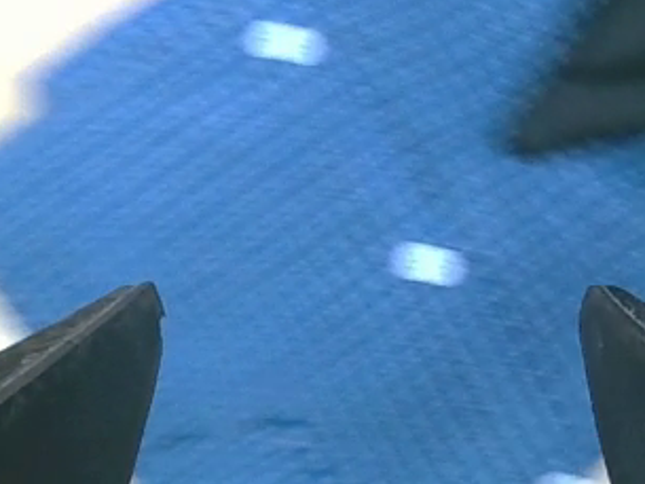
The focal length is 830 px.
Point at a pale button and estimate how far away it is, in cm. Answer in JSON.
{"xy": [271, 41], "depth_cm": 30.4}
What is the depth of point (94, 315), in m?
0.125
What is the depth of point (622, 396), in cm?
12.7
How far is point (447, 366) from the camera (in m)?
0.288
